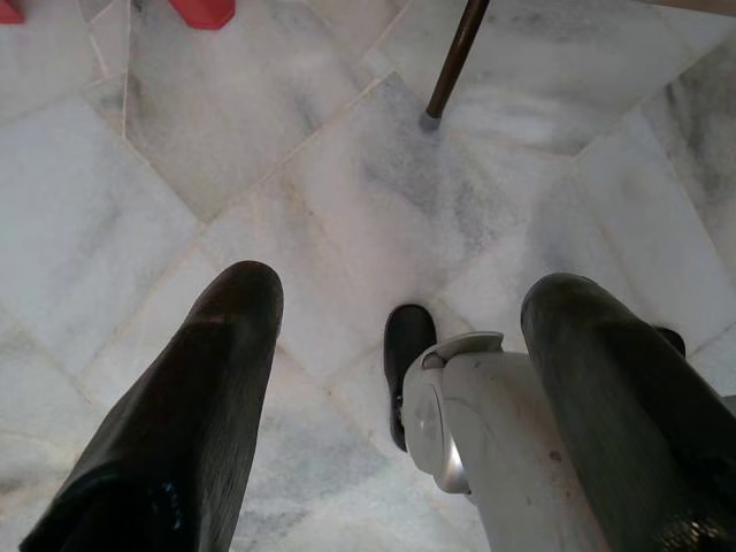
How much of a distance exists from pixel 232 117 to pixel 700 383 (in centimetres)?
66.7

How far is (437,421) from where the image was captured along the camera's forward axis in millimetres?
289

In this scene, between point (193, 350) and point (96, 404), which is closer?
point (193, 350)

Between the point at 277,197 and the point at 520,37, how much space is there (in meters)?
0.403

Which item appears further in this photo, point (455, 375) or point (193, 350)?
point (455, 375)

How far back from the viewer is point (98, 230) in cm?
64.7

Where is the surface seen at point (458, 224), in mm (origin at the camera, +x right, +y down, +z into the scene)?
(121, -66, 643)

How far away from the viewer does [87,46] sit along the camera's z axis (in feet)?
2.122

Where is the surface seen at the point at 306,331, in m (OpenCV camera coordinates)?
(-0.088, 0.082, 0.644)

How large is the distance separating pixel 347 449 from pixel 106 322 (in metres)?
0.380

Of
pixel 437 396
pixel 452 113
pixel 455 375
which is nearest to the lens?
pixel 455 375

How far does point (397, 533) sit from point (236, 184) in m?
0.533

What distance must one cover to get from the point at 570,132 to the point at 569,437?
2.135 feet

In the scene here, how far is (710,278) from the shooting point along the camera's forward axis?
644 mm

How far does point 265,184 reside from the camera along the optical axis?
2.111 feet

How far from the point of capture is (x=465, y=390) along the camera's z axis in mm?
239

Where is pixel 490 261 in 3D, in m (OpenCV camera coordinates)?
(0.166, -0.015, 0.643)

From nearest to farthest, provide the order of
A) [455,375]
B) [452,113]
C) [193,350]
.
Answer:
[193,350], [455,375], [452,113]

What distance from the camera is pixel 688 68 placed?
646 millimetres

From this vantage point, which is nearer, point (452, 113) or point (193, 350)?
point (193, 350)

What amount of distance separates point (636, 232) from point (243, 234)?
0.546 m

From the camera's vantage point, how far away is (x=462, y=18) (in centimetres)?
49.9

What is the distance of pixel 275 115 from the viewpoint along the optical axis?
644mm
